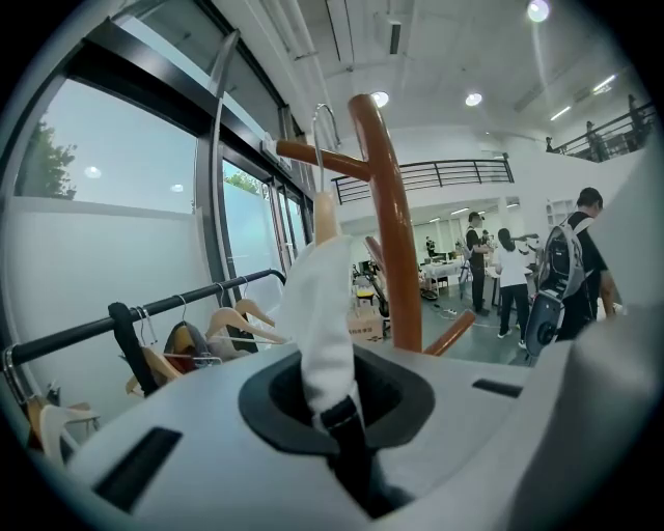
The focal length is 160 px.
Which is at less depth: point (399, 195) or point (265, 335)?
Point (399, 195).
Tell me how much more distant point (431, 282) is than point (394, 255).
Approximately 3.670m.
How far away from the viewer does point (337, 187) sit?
Approximately 4.250m.
